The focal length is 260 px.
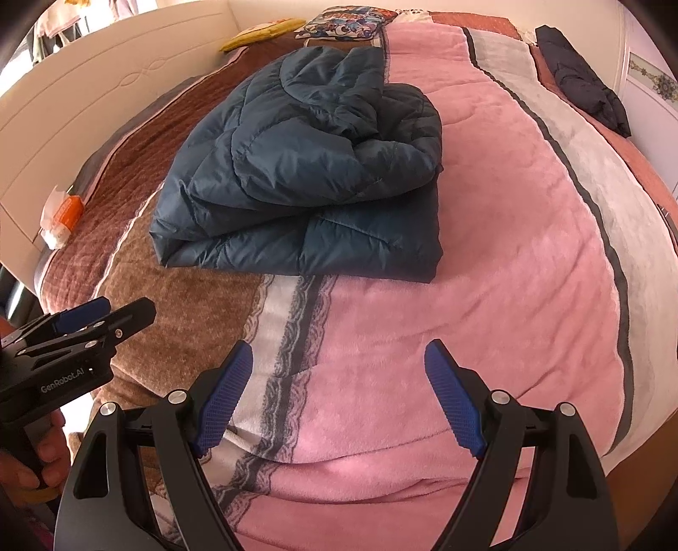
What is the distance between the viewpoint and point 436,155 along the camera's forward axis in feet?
0.609

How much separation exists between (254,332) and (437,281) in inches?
6.66

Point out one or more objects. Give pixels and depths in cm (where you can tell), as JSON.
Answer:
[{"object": "white headboard", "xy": [106, 110]}, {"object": "striped plush blanket", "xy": [487, 237], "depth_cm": 23.6}]

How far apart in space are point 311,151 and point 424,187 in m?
0.102

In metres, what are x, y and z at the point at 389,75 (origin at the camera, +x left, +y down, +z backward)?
(-0.139, -0.544, -0.537)

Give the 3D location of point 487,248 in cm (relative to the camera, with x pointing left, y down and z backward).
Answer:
(-14.9, -3.1, -23.0)

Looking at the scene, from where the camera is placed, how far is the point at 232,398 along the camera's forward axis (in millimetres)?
88

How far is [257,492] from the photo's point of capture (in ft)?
0.528

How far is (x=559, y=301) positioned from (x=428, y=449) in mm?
189

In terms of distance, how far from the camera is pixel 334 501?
0.494 ft

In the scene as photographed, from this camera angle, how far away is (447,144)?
0.326m

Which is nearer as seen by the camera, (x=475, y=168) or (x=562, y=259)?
(x=562, y=259)

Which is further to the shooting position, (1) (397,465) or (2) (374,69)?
(2) (374,69)

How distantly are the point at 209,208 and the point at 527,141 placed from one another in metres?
0.503

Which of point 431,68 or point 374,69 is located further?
point 431,68

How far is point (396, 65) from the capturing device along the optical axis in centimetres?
60.7

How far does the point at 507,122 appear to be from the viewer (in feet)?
1.205

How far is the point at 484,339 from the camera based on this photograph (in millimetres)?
192
